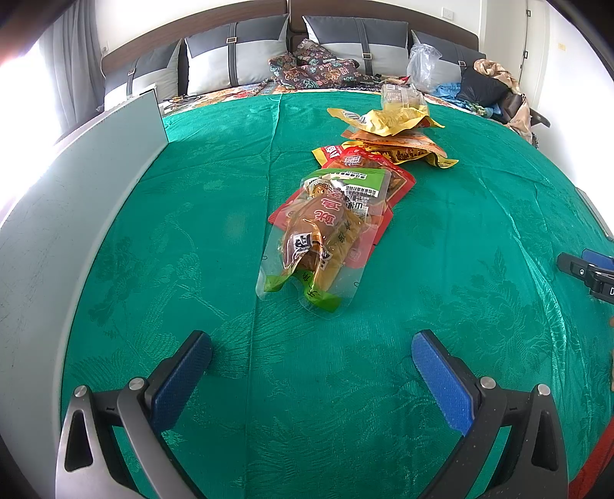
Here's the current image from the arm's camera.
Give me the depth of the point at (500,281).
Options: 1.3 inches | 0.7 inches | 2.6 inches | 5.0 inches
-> 5.0 inches
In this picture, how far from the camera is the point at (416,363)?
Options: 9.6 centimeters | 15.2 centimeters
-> 9.6 centimeters
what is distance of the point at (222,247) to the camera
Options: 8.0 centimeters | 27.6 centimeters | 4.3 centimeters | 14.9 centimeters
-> 14.9 centimeters
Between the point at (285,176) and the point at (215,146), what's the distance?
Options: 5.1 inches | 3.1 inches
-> 5.1 inches
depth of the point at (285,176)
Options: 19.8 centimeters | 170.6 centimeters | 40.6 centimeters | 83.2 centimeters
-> 19.8 centimeters
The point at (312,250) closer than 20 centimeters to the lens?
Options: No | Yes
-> Yes
